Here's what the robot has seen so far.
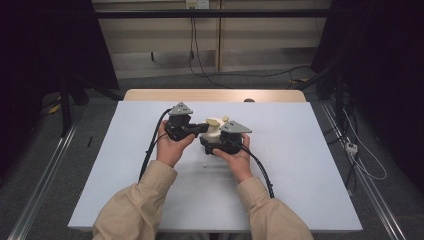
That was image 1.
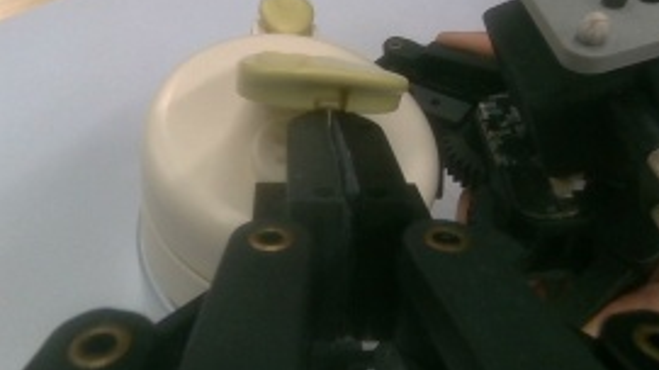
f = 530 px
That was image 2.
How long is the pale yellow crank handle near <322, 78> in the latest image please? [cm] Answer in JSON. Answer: {"result_cm": 3.2}
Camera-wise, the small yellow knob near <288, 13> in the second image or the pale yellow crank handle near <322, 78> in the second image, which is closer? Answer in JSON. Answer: {"result": "pale yellow crank handle"}
